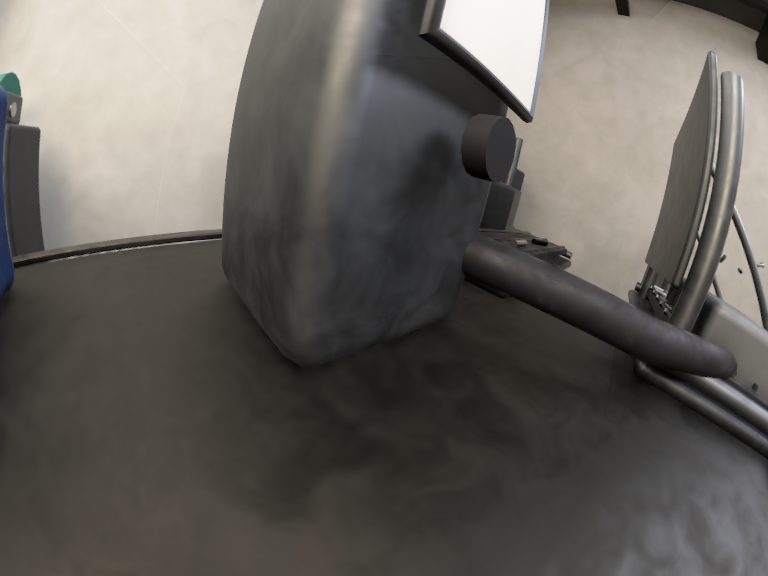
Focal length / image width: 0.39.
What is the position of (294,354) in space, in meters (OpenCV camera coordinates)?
(-0.075, 0.055, 0.235)

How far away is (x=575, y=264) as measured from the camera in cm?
257.6

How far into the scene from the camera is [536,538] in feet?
0.424

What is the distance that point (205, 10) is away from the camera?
104.8cm

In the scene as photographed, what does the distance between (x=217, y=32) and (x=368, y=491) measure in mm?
2347

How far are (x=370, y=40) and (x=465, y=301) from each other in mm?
415

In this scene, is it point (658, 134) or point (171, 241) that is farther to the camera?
point (658, 134)

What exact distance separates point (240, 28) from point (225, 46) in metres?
0.174

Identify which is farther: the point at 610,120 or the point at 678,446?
the point at 610,120

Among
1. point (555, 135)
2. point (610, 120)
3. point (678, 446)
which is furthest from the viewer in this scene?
point (555, 135)

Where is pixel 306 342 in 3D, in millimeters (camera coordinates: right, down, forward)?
(-62, 44, 229)

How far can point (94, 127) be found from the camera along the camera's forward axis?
3.166 feet

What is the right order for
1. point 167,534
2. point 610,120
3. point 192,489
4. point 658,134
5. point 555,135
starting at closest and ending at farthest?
point 167,534
point 192,489
point 658,134
point 610,120
point 555,135

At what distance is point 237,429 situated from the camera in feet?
0.587

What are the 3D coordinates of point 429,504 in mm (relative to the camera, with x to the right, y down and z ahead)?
(30, 141, 156)

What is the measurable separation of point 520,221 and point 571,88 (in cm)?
164.7

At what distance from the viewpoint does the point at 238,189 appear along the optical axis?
0.275 m

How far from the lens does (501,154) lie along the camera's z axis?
20.9cm

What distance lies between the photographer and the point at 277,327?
238 millimetres

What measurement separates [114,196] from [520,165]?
3.640 metres

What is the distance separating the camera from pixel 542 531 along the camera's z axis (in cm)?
13.4

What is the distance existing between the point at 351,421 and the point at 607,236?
308.6 cm
